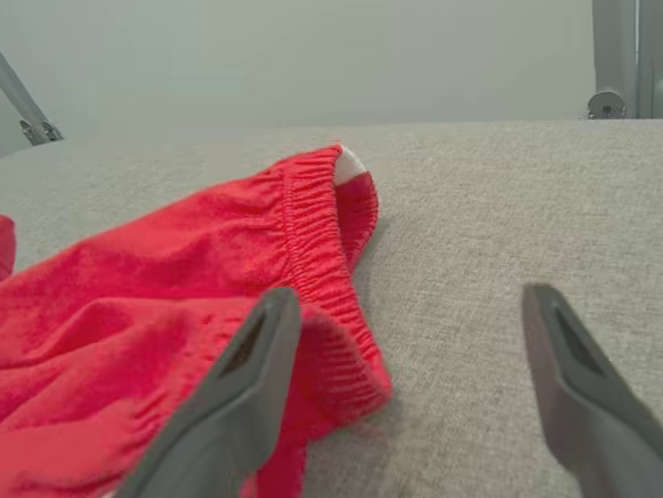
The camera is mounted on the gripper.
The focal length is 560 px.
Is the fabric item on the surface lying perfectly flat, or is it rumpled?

The fabric item is rumpled.

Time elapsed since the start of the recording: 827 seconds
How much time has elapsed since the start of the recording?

827 seconds

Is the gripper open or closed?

The gripper is open.

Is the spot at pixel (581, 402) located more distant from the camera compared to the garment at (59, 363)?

no

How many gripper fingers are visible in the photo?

Two gripper fingers are visible.

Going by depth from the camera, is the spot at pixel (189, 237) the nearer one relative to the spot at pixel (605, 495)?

no

